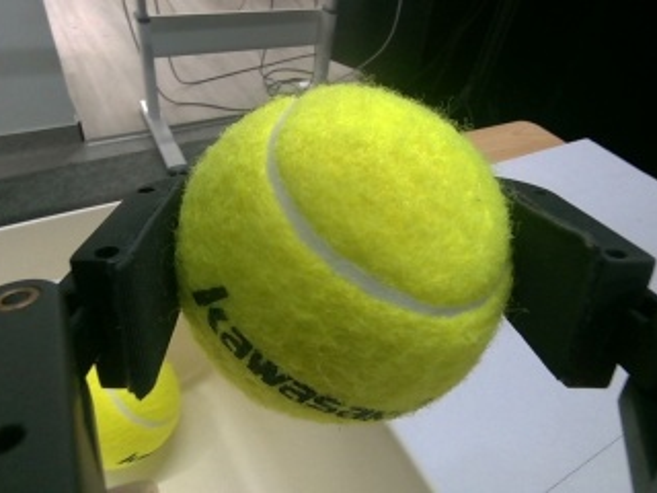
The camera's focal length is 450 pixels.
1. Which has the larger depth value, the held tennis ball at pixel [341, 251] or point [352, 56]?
Point [352, 56]
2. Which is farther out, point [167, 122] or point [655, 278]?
Point [167, 122]
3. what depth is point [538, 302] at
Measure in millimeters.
93 mm
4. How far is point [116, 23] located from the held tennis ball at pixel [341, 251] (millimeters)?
2967 mm
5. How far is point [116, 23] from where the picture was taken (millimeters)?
2458 mm
